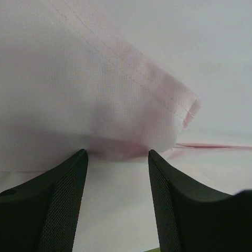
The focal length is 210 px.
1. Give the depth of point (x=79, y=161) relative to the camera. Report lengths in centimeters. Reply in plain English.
The estimated depth of point (x=79, y=161) from the camera is 12.2cm.
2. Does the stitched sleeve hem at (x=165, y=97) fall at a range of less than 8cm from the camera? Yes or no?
No.
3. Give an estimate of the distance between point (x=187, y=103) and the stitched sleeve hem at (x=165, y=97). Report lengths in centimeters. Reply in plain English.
The 3D distance between point (x=187, y=103) and the stitched sleeve hem at (x=165, y=97) comes to 2.4cm.
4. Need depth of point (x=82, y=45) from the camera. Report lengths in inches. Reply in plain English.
The distance from the camera to point (x=82, y=45) is 5.5in.
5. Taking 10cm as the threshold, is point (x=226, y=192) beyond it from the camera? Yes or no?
Yes.
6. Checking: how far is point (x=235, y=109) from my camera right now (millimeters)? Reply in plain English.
Looking through the camera, point (x=235, y=109) is about 225mm away.
